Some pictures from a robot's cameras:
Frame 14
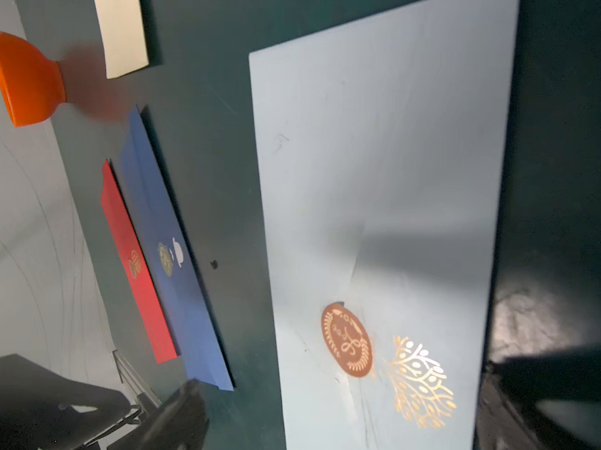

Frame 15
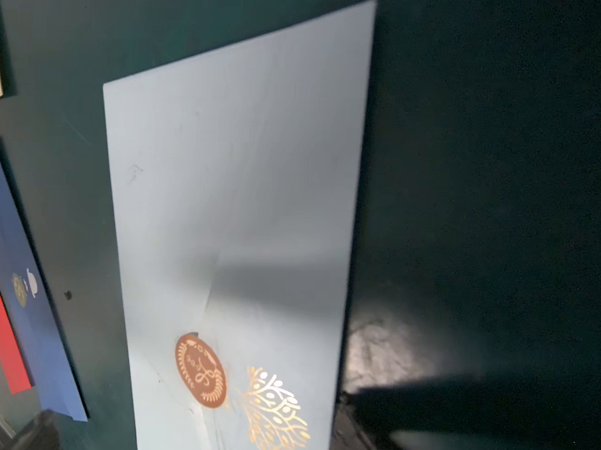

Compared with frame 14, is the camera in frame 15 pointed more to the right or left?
Right
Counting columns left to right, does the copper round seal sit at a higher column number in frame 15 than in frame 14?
No
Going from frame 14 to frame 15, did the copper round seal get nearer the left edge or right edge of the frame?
Left edge
